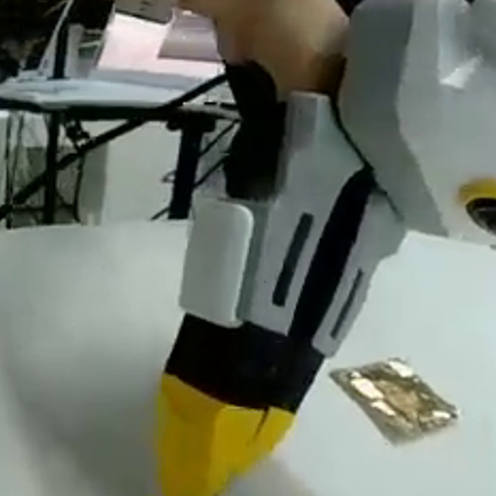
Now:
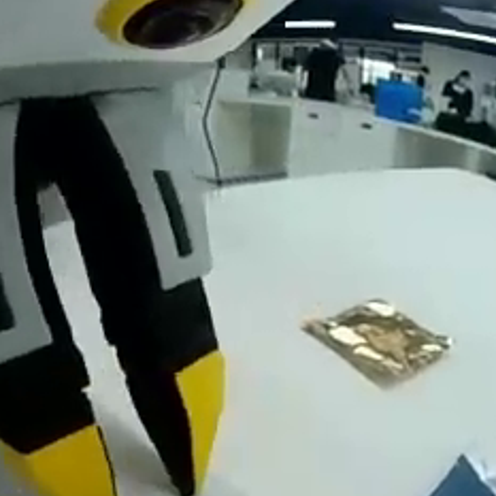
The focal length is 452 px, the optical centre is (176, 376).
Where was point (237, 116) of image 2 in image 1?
hidden
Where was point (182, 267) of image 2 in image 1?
moved
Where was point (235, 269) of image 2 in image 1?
hidden
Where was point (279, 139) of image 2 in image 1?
hidden
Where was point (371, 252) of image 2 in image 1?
[397, 312]
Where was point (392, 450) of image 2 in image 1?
out of view
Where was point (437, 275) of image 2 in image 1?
[455, 347]
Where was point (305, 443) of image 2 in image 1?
[318, 480]
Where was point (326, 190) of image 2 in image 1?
hidden
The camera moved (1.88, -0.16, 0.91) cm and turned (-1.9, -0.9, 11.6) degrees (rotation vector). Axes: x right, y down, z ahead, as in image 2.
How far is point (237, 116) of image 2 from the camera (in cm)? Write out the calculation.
In image 1: hidden, so can't triangulate
Depth ~ 308.4 cm
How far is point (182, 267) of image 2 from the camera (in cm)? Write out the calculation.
In image 1: it moved, so can't triangulate
Depth ~ 12.5 cm
